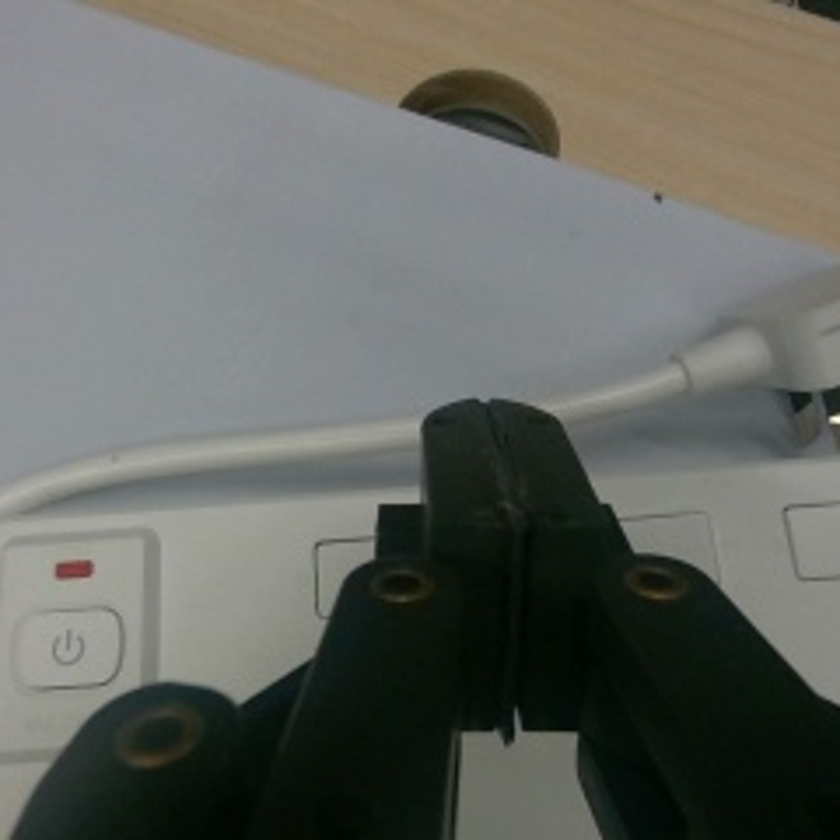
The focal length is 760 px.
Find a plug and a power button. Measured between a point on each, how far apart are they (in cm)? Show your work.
Plug: pixel (813, 341), depth ≈ 14.1 cm
Power button: pixel (68, 645), depth ≈ 13.3 cm
Difference in the image plane ≈ 14.6 cm
Depth difference = 14.1 − 13.3 = 0.8 cm
Straight-line distance = √(difference in the image plane² + depth difference²) = √(14.6² + 0.8²) = 14.6 cm
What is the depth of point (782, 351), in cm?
14.8
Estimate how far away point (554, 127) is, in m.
0.222
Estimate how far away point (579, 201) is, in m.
0.189
